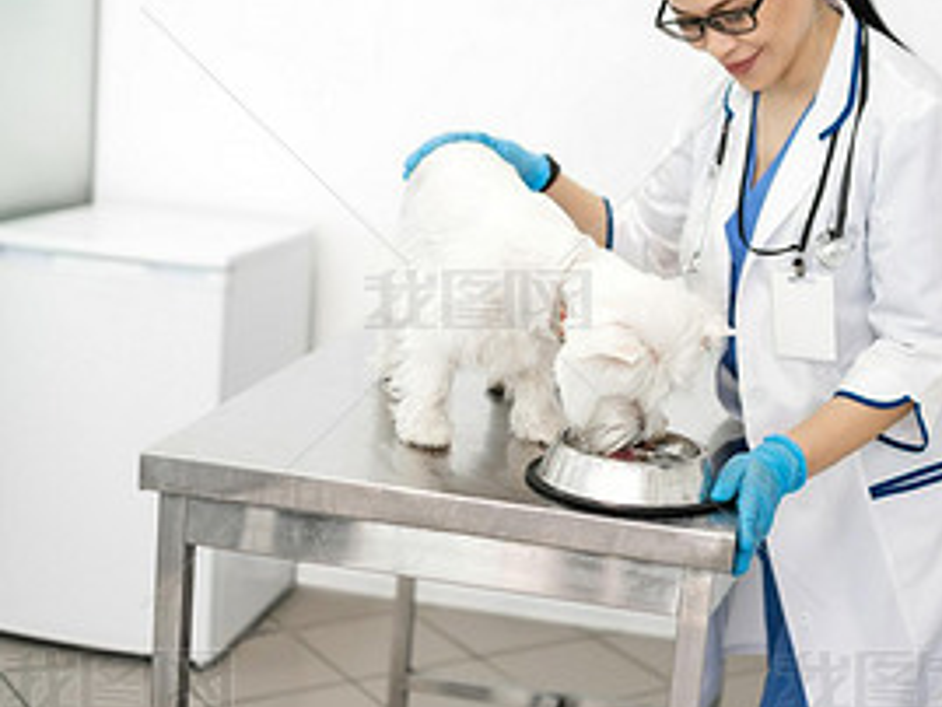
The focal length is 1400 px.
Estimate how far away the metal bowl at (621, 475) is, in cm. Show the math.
Edge pixels: (526, 473), (712, 475)
Real size ≈ 19.1 cm
Size in the image = √((712 − 526)² + (475 − 473)²) = 186 px
Distance = focal length × real size ÷ size in the image = 1400 × 19.1 ÷ 186 = 143.8 cm
